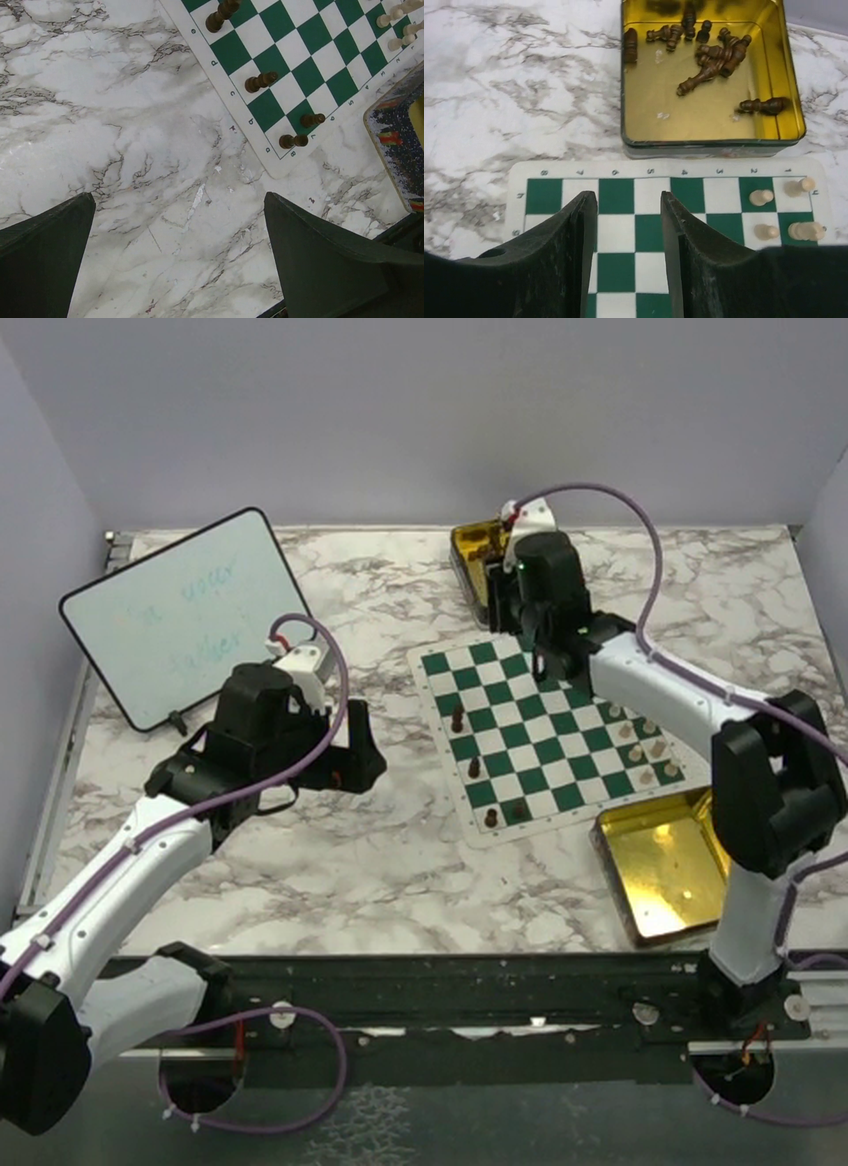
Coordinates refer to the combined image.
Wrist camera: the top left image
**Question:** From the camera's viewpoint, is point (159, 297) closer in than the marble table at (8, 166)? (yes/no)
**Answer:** No.

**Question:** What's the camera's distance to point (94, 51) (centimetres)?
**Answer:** 25.5 cm.

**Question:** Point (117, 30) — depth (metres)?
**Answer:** 0.263 m.

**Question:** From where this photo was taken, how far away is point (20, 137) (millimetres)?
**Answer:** 231 mm.

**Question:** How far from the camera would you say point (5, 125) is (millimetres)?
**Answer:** 226 mm.

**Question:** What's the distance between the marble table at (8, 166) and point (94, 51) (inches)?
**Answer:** 4.9 in.

